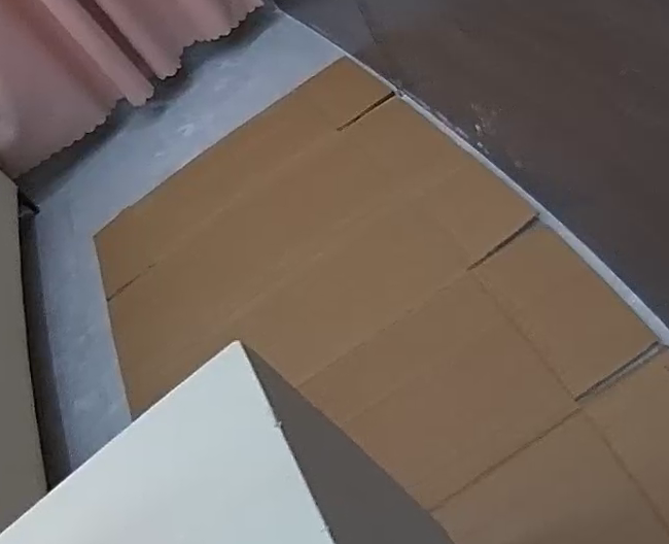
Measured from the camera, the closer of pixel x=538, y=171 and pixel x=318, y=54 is pixel x=538, y=171.
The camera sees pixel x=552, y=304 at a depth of 0.75 metres.
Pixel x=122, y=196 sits 1.40 metres from the camera.
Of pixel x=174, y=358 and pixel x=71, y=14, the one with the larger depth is pixel x=71, y=14.
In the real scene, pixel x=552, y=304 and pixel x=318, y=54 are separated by 0.88 metres, point to point.
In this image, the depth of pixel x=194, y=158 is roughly 1.34 metres.
